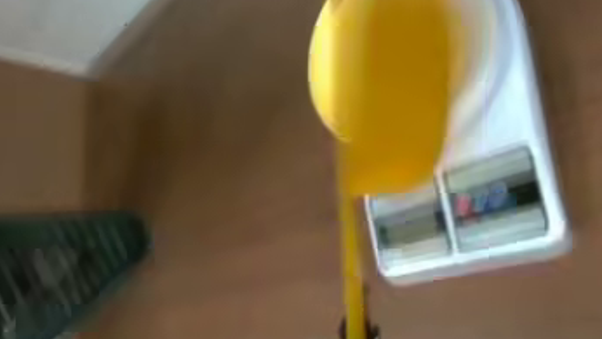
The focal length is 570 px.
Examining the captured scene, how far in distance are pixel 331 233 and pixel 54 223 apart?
34.2 centimetres

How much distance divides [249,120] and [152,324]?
0.31m

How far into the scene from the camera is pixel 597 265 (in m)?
0.31

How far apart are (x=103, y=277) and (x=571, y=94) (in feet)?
0.95

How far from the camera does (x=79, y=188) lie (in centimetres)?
104.8

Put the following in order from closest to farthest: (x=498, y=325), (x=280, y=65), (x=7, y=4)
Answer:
(x=498, y=325) → (x=280, y=65) → (x=7, y=4)

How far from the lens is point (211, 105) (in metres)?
0.71

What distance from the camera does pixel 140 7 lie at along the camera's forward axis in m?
0.94

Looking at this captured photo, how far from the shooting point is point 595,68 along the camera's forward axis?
0.33m

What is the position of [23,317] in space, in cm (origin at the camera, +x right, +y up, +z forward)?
(-7.8, -4.2, 17.0)

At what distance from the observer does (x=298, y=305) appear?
527 millimetres

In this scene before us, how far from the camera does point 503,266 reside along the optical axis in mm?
362

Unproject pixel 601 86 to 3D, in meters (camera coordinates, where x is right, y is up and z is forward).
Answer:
(0.182, 0.051, 0.323)

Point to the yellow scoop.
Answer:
[381,66]

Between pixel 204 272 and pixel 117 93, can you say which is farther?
pixel 117 93

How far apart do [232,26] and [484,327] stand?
47.3 centimetres

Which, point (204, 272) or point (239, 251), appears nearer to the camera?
point (239, 251)

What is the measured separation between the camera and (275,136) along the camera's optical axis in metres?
0.59
